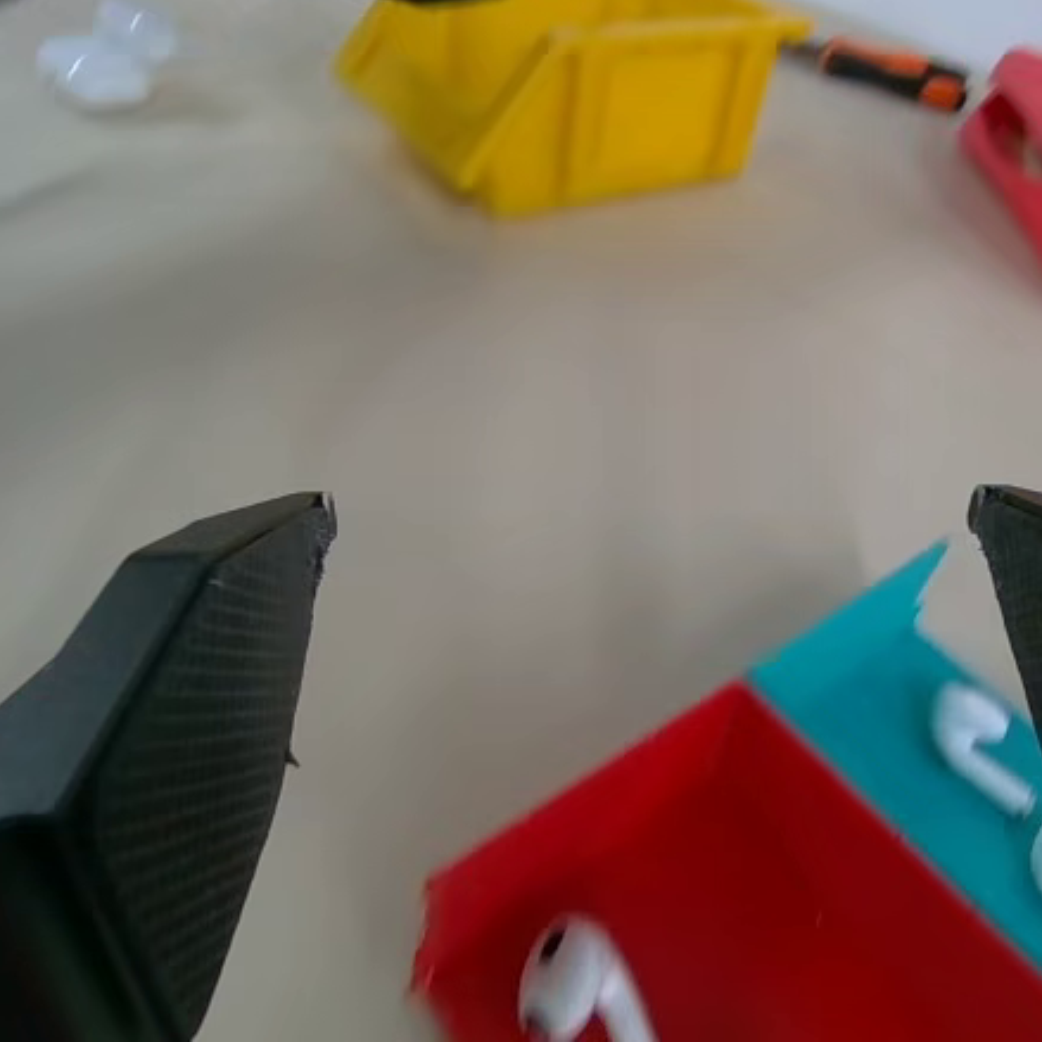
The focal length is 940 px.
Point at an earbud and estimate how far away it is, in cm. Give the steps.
Position in the image: (573, 981)
Endpoints: (523, 979), (630, 979)
Size in the image = 630 − 523 = 107 px
Physical size ≈ 1.9 cm
Distance = focal length × physical size ÷ size in the image = 940 × 1.9 ÷ 107 = 16.7 cm
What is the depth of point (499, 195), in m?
0.387
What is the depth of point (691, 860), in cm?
19.0
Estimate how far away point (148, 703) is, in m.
0.061
